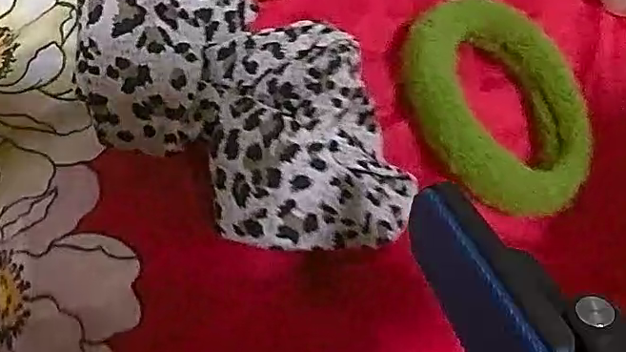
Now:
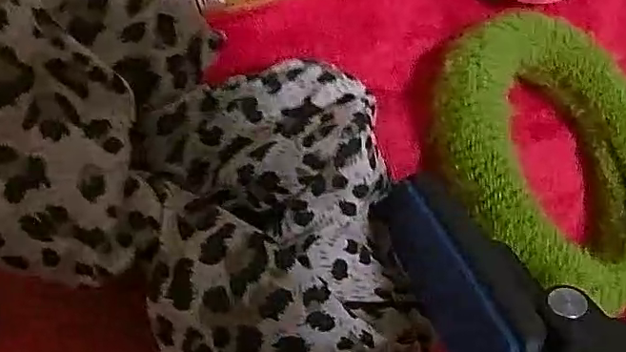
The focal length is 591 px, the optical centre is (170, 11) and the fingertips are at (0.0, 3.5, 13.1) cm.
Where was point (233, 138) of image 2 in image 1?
[265, 69]
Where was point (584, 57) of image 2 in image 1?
[519, 29]
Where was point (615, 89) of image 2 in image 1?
[543, 51]
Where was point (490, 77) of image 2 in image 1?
[442, 39]
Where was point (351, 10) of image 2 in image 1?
out of view
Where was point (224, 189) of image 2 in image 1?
[259, 96]
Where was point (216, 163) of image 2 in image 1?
[254, 83]
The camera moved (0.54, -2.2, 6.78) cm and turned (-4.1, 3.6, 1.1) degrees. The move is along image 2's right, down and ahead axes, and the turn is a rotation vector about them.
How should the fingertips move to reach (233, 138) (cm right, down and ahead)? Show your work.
Same point in image 1: (265, 69)
Lens distortion: small
Corrected for the turn = (265, 69) rotated by (4.1, -3.6, -1.1) degrees = (228, 25)
Parallax in y = 25 - 138 = -113 px
Pixels from centre = 25 - 11 = 14 px
Depth = (focal length * move down - pixels from centre * move ahead) / parallax = (591 * (-2.2) - 14 * 6.78) / (-113) = (-1300.2 - 94.92) / (-113) = -1395.12 / (-113) = 12.3 cm
Right of the camera = (x - centre x) * depth / focal length = (233 - 170) * 12.3 / 591 = 1.3 cm
Down from the camera = (y - centre y) * depth / focal length = (138 - 11) * 12.3 / 591 = 2.6 cm
Offset = (right, down, depth) - fingertips = (1.3, 2.6, 12.3) - (0.0, 3.5, 13.1) = (1.3, -0.9, -0.8) cm
Between the fingers? yes
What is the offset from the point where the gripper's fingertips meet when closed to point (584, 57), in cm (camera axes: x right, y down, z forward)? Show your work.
Same point in image 1: (519, 29)
Lens distortion: too large to triangulate
Estimated depth: about 13.0 cm
Right of the camera: about 11.2 cm
Down from the camera: about 1.2 cm
Offset = (right, down, depth) - fingertips = (11.2, 1.2, 13.0) - (0.0, 3.5, 13.1) = (11.2, -2.3, -0.1) cm
Between the fingers? no
